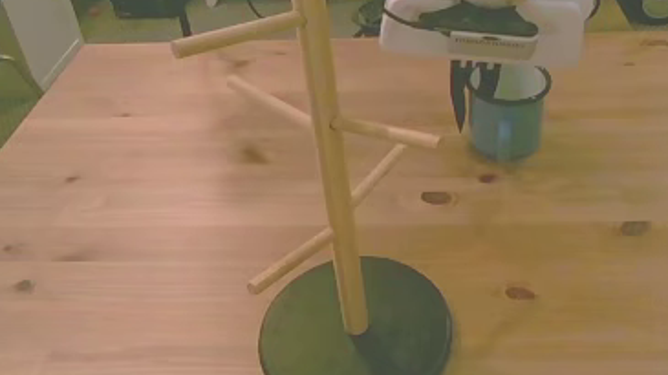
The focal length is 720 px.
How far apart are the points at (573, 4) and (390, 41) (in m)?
0.178
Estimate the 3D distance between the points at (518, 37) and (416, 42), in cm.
10.0
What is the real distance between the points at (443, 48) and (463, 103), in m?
0.077
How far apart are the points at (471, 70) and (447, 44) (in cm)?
4.4
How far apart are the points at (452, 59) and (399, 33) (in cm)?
6.3
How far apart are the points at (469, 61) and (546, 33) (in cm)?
8.2
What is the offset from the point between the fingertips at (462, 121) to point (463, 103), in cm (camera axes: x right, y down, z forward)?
0.0, -2.1, -2.8
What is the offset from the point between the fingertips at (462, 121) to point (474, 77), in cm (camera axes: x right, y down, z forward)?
0.9, -4.7, -4.8
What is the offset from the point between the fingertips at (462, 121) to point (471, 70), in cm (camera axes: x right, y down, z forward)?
0.5, -5.5, -5.3
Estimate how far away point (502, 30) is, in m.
0.696
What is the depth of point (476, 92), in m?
0.749
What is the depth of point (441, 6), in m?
0.685
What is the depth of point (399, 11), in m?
0.685
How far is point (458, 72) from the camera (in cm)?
73.5
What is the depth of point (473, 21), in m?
0.693
